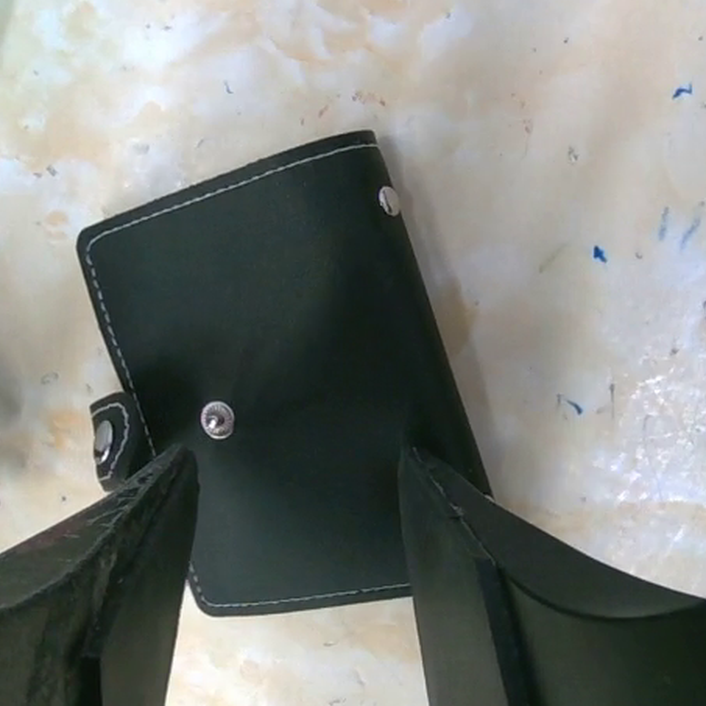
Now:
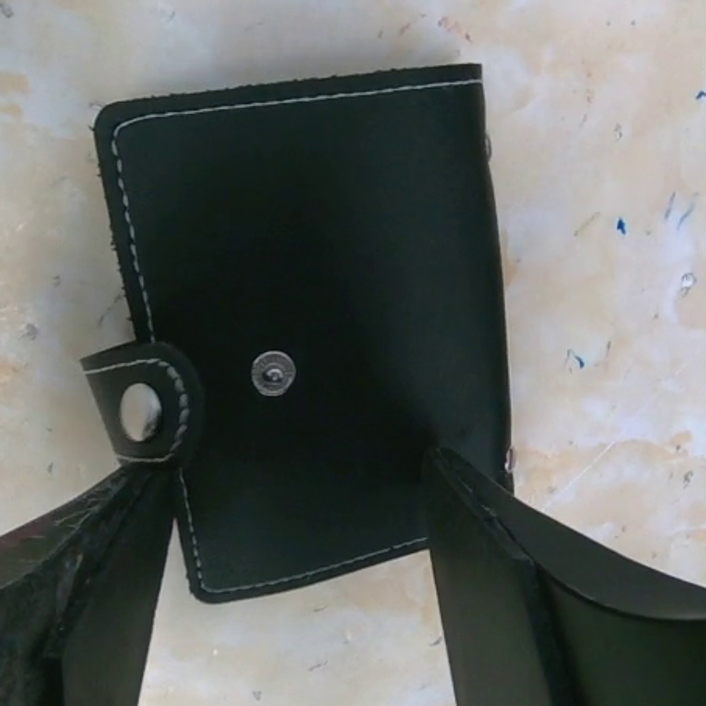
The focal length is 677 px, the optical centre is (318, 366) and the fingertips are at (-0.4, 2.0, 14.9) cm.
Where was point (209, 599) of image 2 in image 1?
[212, 612]
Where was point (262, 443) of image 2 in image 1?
[231, 478]
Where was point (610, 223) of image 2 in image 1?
[583, 253]
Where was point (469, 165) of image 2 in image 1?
[363, 223]
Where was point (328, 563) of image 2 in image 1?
[324, 591]
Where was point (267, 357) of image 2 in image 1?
[212, 407]
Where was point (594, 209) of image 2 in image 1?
[559, 241]
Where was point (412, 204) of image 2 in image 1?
[311, 266]
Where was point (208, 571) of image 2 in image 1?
[207, 585]
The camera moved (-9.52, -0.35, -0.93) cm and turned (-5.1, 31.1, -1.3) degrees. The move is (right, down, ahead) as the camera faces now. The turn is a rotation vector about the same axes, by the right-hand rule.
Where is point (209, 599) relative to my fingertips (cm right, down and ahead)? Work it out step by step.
Match in image 1: (212, 612)
Lens distortion: small
With the camera's turn undone = (212, 612) rotated by (5.1, -31.1, 1.3) degrees = (-245, 596)
Disparity in x = -245 - 209 = -454 px
Pixels from centre = -245 - 318 = -563 px
Depth = (focal length × move right - pixels from centre × move ahead) / disparity = (677 × (-9.52) - (-563) × (-0.93)) / (-454) = (-6445.04 - 523.59) / (-454) = -6968.63 / (-454) = 15.3 cm
Right of the camera = (x - centre x) × depth / focal length = (209 - 318) × 15.3 / 677 = -2.5 cm
Down from the camera = (y - centre y) × depth / focal length = (599 - 366) × 15.3 / 677 = 5.3 cm
Offset = (right, down, depth) - fingertips = (-2.5, 5.3, 15.3) - (-0.4, 2.0, 14.9) = (-2.1, 3.3, 0.4) cm
Between the fingers? no
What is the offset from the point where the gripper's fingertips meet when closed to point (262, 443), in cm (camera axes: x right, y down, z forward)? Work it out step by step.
Match in image 1: (231, 478)
Lens distortion: small
With the camera's turn undone = (231, 478) rotated by (5.1, -31.1, 1.3) degrees = (-218, 429)
Disparity in x = -218 - 262 = -480 px
Pixels from centre = -218 - 318 = -536 px
Depth = (focal length × move right - pixels from centre × move ahead) / disparity = (677 × (-9.52) - (-536) × (-0.93)) / (-480) = (-6445.04 - 498.48) / (-480) = -6943.52 / (-480) = 14.5 cm
Right of the camera = (x - centre x) × depth / focal length = (262 - 318) × 14.5 / 677 = -1.2 cm
Down from the camera = (y - centre y) × depth / focal length = (443 - 366) × 14.5 / 677 = 1.6 cm
Offset = (right, down, depth) - fingertips = (-1.2, 1.6, 14.5) - (-0.4, 2.0, 14.9) = (-0.8, -0.4, -0.4) cm
Between the fingers? yes
